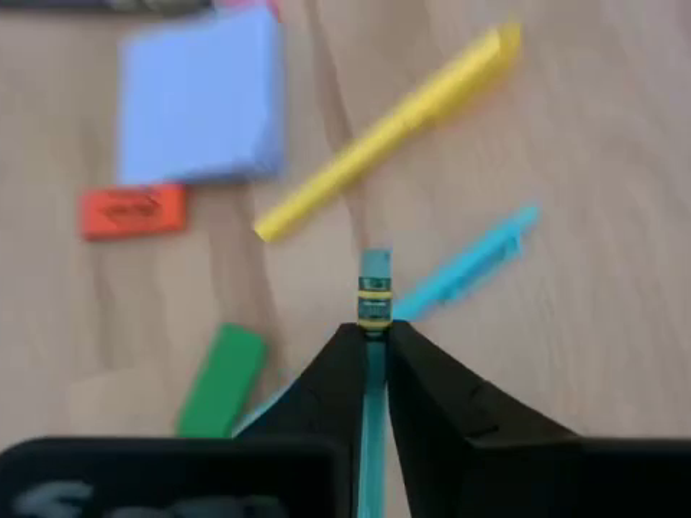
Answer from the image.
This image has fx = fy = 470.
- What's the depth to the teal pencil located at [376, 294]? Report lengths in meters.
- 0.104 meters
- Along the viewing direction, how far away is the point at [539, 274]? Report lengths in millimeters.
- 177 millimeters
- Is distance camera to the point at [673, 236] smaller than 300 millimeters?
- yes
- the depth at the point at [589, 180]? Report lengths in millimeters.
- 182 millimeters
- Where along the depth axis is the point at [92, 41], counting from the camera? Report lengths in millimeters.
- 220 millimeters
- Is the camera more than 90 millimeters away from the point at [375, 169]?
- yes
